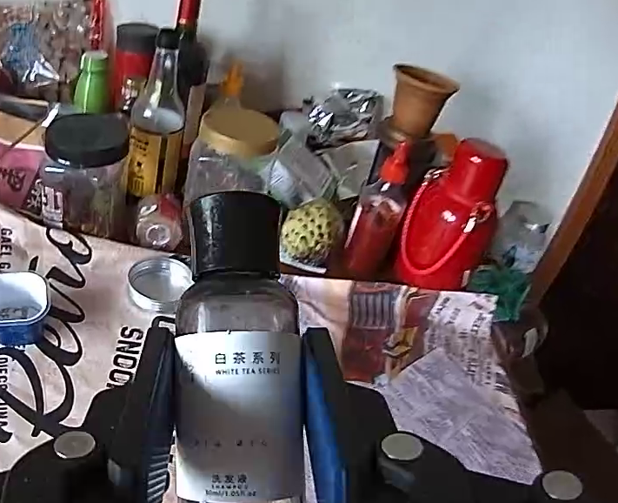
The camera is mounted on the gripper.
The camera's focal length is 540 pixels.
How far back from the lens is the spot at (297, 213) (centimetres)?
63.6 cm.
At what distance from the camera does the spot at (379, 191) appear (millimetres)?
629 mm.
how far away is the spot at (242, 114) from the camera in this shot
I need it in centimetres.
59.7 cm.
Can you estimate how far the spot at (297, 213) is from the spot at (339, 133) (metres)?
0.235 m.
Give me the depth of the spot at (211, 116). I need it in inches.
22.6 in.
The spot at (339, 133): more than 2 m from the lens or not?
No.
